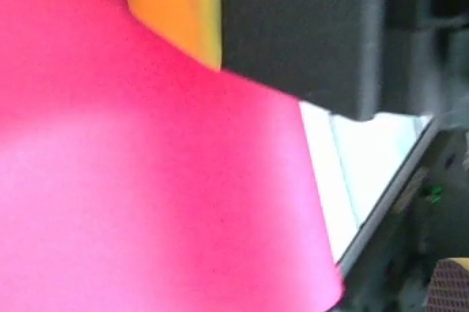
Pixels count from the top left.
- Up/down to aim the fingers at the paper @ (3,30) (camera frame): Up.
- depth to the paper @ (3,30): 15 centimeters.
- the paper @ (3,30) offset left or right of the fingertips: Left by 5 centimeters.
